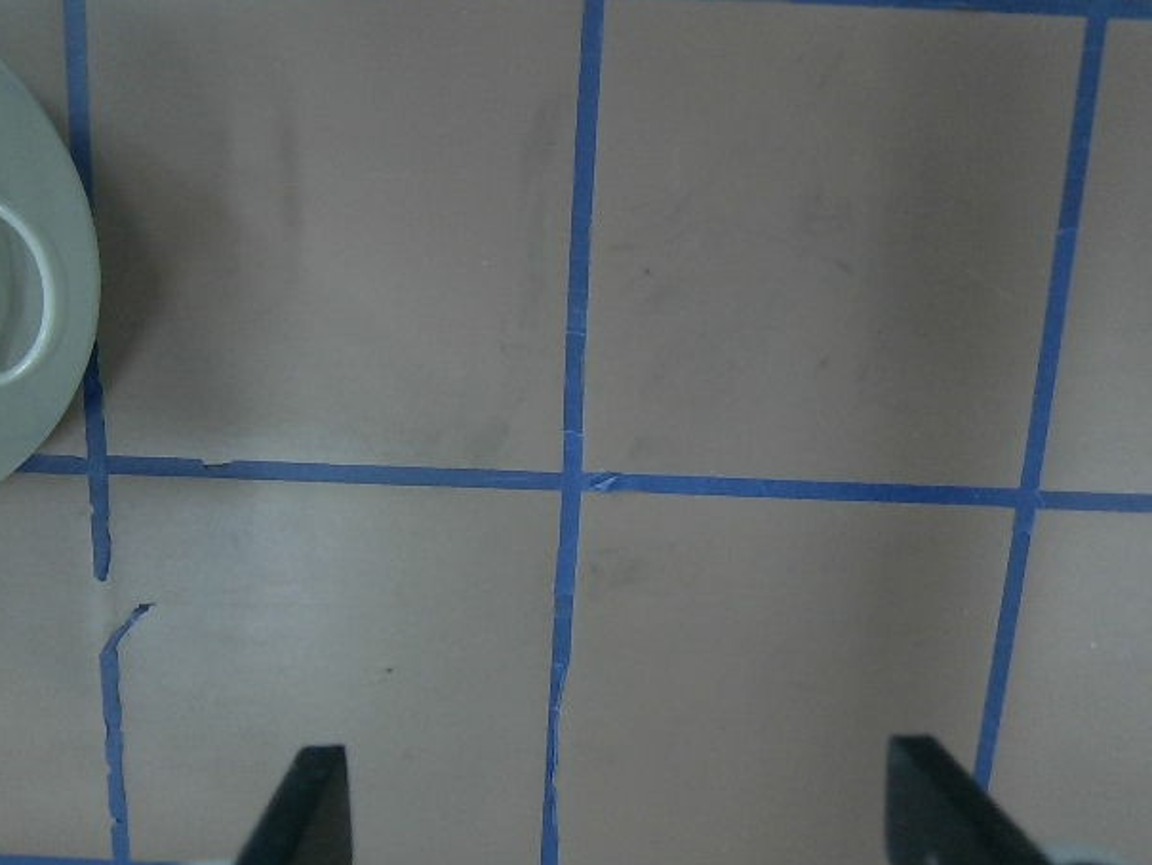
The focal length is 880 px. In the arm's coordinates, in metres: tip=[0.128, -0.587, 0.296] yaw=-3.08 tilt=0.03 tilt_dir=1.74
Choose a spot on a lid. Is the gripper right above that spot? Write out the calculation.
Lid: at (16, 250)
Going straight down, the gripper lands at: (572, 477)
Offset right in the image: about -0.213 m
Offset up in the image: about 0.111 m
Image right, in the arm's axes = (cos(yaw), sin(yaw)) = (cos(-3.08), sin(-3.08)) = (-0.998, -0.062)
Image up, in the arm's axes = (-sin(yaw), cos(yaw)) = (0.062, -0.998)
Move = offset right * image right + offset up * image up = -0.213 * (-0.998, -0.062) + 0.111 * (0.062, -0.998) = (0.219, -0.098) m
Target = tip + move = (0.128, -0.587) + (0.219, -0.098) = (0.347, -0.685) m
Length of the move = sqrt(0.219^2 + (-0.098)^2) = 0.240 m
Lined up (within 0.02 m)? 0.240 >= 0.02, so no
